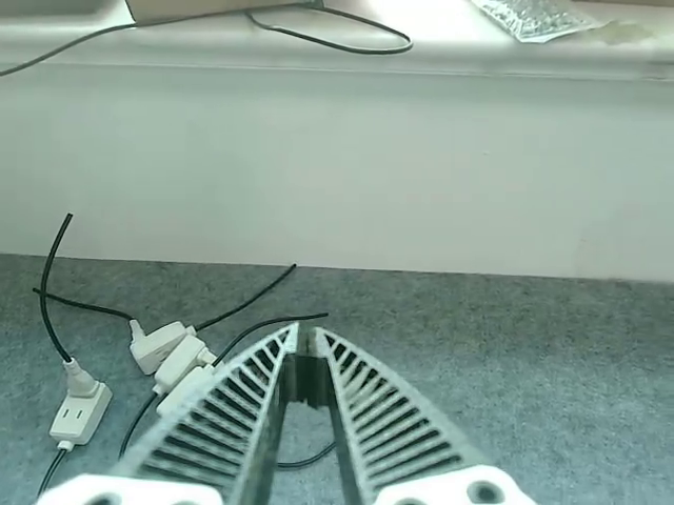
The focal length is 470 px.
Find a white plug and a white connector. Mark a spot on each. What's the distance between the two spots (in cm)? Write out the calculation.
White plug: pixel (191, 352), depth ≈ 42.2 cm
White connector: pixel (80, 412), depth ≈ 39.6 cm
Gap across the image ≈ 9.4 cm
Depth gap = 42.2 − 39.6 = 2.6 cm
Total distance = √(gap across the image² + depth gap²) = √(9.4² + 2.6²) = 9.8 cm
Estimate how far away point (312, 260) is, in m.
0.520
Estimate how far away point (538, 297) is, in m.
0.495
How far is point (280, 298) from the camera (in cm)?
49.8
